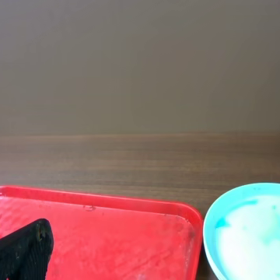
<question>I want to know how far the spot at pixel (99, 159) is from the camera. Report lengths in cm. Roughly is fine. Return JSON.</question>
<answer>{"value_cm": 57}</answer>
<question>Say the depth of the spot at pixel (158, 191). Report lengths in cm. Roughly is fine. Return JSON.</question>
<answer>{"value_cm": 43}</answer>
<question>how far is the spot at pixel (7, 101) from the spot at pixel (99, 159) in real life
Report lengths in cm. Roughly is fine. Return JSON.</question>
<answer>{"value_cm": 36}</answer>
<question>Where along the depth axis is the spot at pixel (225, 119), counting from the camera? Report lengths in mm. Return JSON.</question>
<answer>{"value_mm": 581}</answer>
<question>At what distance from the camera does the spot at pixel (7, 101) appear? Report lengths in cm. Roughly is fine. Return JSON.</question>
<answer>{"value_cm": 74}</answer>
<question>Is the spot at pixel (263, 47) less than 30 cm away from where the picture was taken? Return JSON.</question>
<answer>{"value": false}</answer>
